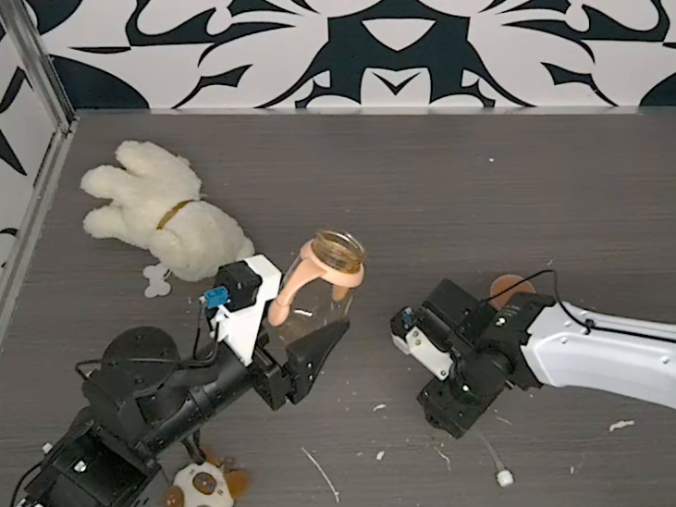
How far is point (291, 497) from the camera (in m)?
0.84
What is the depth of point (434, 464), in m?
0.86
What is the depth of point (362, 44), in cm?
116.1
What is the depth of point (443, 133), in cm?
126.0
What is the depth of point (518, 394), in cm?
91.6
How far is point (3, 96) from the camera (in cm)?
109.4
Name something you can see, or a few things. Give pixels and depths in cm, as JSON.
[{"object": "cream bottle collar with straw", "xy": [504, 476], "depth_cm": 83.5}, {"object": "small brown white plush toy", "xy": [203, 494], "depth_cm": 80.5}, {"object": "white plush dog toy", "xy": [156, 204], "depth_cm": 98.0}]
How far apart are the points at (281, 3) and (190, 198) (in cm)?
34.3
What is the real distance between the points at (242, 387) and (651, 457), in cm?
54.5
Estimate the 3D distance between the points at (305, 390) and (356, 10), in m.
0.66
